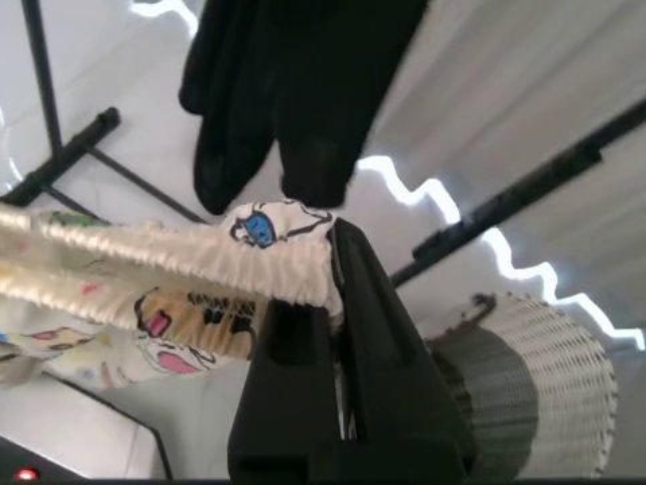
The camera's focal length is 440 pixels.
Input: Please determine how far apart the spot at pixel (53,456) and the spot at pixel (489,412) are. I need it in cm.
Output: 81.2 cm.
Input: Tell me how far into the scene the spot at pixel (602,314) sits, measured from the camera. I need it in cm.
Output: 137.3 cm.
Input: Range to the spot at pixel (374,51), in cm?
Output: 31.1 cm.
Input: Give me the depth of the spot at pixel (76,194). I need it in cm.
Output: 94.0 cm.
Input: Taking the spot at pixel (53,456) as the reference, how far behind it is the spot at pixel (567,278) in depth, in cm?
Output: 77.9 cm.
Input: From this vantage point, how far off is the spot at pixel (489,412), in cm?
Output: 94.0 cm.
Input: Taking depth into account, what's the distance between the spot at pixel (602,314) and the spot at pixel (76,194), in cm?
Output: 150.0 cm.
